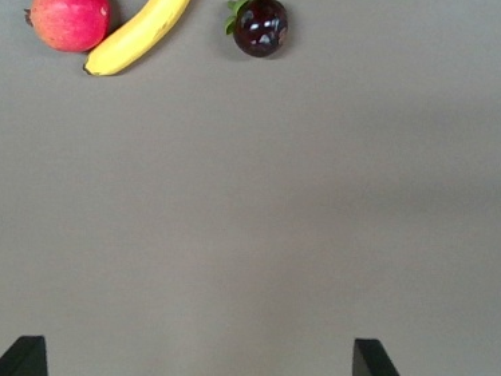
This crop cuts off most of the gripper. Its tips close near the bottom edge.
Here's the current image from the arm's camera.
1. Could you work out how far sideways the hand needs to shift to line up with the banana located at (127, 43)? I need it in metres.
Left 0.100 m.
2. Is the plain pinkish-red fruit located at (68, 15) sitting left or right of the fingertips?
Left.
3. Which way, up or down in its own camera frame, should the end effector shift to point directly at the plain pinkish-red fruit located at (68, 15)?
Up.
4. need the TCP aimed at the banana located at (127, 43), camera frame up or down?
Up.
5. Approach-axis distance from fingertips to the banana located at (127, 43), please. I need it in metres.
0.398 m.
6. What's the along-axis gap between the gripper tips and the plain pinkish-red fruit located at (68, 15)? I need it in metres.
0.364 m.
